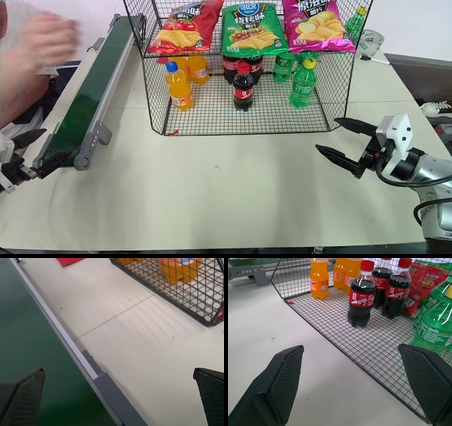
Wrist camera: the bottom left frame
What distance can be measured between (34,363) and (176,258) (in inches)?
9.54

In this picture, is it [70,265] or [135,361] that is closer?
[135,361]

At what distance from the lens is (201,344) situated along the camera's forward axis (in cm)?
27.3

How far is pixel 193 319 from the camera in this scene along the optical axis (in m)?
0.302

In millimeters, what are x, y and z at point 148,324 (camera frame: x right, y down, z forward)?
(48, -24, 318)

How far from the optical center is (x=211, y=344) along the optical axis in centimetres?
26.9

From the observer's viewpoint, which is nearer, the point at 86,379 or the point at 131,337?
the point at 86,379

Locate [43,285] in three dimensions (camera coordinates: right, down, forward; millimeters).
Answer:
(-138, -113, 468)

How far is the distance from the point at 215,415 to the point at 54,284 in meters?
0.426

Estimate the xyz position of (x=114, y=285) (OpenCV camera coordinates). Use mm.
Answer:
(3, -96, 402)

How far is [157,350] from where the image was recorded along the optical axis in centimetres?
28.3

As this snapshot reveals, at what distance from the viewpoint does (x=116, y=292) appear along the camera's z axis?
386 mm

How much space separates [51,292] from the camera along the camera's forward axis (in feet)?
1.456

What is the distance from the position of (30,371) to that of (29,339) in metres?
0.152

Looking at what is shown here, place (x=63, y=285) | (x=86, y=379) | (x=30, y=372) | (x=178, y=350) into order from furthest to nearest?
(x=63, y=285) > (x=178, y=350) > (x=86, y=379) > (x=30, y=372)

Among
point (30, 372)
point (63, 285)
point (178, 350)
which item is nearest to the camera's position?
point (30, 372)

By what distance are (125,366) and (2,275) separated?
25.6cm

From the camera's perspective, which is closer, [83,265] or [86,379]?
[86,379]

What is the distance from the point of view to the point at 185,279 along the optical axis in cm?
35.7

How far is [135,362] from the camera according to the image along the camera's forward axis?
278 mm

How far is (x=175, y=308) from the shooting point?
12.77 inches

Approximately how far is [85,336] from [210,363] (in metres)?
0.167

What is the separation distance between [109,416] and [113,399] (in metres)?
0.015
